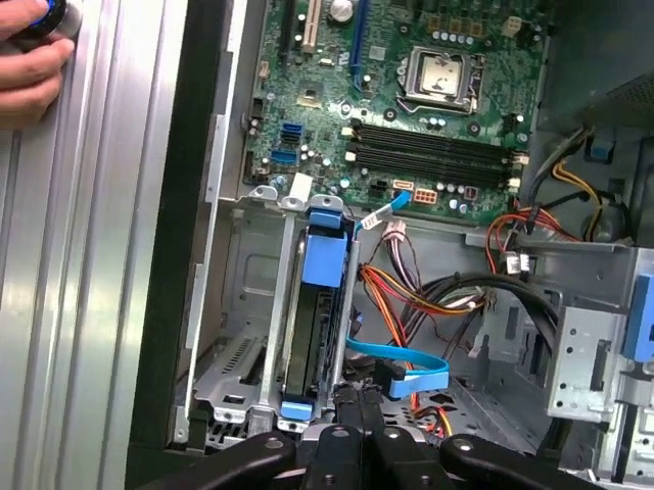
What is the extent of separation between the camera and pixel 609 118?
31.3 centimetres

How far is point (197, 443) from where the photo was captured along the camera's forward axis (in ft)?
0.683

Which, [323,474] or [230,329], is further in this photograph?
[230,329]

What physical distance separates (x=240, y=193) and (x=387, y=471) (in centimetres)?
29.2

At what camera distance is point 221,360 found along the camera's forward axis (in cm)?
28.5

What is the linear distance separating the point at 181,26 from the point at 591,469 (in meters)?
0.454

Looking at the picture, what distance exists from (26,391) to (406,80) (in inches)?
17.73

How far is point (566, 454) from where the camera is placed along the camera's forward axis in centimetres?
23.8

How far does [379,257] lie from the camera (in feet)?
1.192

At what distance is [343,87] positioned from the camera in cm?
34.9

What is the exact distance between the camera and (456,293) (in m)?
0.353

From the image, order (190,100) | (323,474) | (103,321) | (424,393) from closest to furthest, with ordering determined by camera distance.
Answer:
(323,474) → (190,100) → (424,393) → (103,321)

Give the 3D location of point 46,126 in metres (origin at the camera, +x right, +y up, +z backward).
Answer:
(-0.257, 0.114, -0.366)

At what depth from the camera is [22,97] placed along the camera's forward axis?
1.086ft

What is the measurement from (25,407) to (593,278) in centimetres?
48.5

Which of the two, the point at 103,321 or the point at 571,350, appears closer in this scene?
the point at 571,350

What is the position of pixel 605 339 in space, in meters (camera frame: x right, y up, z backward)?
(0.150, -0.048, -0.215)

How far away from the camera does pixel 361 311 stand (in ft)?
1.210

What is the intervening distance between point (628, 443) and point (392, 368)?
0.153 meters

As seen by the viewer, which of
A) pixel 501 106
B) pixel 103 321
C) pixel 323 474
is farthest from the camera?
pixel 103 321

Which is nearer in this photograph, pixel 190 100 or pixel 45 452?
pixel 190 100

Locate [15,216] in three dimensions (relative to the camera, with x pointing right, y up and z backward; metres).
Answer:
(-0.287, 0.031, -0.369)

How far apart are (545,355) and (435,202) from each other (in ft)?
0.486
